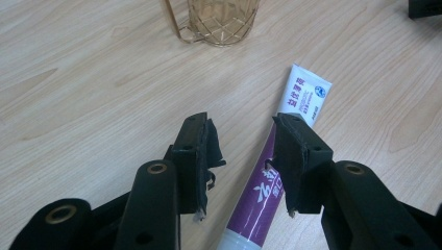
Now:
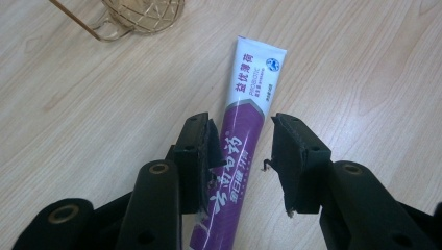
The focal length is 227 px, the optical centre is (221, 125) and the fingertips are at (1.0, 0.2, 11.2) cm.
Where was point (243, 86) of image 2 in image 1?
[294, 102]
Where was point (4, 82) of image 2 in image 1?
[88, 56]
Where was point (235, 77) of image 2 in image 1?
[288, 93]
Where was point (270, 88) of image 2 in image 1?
[316, 109]
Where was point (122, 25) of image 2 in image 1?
[198, 33]
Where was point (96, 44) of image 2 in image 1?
[171, 43]
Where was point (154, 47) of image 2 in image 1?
[219, 56]
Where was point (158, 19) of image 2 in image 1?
[231, 34]
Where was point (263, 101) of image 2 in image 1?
[309, 118]
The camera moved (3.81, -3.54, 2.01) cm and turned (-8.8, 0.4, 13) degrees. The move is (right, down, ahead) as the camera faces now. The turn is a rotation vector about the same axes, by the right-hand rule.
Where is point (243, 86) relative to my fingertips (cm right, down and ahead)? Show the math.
Match in image 1: (294, 102)
Lens distortion: small
With the camera's turn undone = (294, 102) rotated by (8.8, -0.4, -13) degrees = (283, 50)
Parallax in x = 283 - 243 = 40 px
Pixels from centre = 283 - 221 = 62 px
Depth = (focal length · move right - pixels from centre · move ahead) / parallax = (227 · 3.81 - 62 · 2.01) / 40 = (864.87 - 124.62) / 40 = 740.25 / 40 = 18.5 cm
Right of the camera = (x - centre x) · depth / focal length = (243 - 221) · 18.5 / 227 = 1.8 cm
Down from the camera = (y - centre y) · depth / focal length = (86 - 125) · 18.5 / 227 = -3.2 cm
Offset = (right, down, depth) - fingertips = (1.8, -3.2, 18.5) - (1.0, 0.2, 11.2) = (0.8, -3.4, 7.3) cm
Between the fingers? no
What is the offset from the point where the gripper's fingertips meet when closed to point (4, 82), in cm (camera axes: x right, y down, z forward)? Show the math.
Match in image 1: (88, 56)
Lens distortion: small
With the camera's turn undone = (88, 56) rotated by (8.8, -0.4, -13) degrees = (62, 50)
Parallax in x = 62 - 4 = 58 px
Pixels from centre = 62 - 221 = -159 px
Depth = (focal length · move right - pixels from centre · move ahead) / parallax = (227 · 3.81 - (-159) · 2.01) / 58 = (864.87 - (-319.59)) / 58 = 1184.46 / 58 = 20.4 cm
Right of the camera = (x - centre x) · depth / focal length = (4 - 221) · 20.4 / 227 = -19.5 cm
Down from the camera = (y - centre y) · depth / focal length = (82 - 125) · 20.4 / 227 = -3.9 cm
Offset = (right, down, depth) - fingertips = (-19.5, -3.9, 20.4) - (1.0, 0.2, 11.2) = (-20.5, -4.1, 9.2) cm
Between the fingers? no
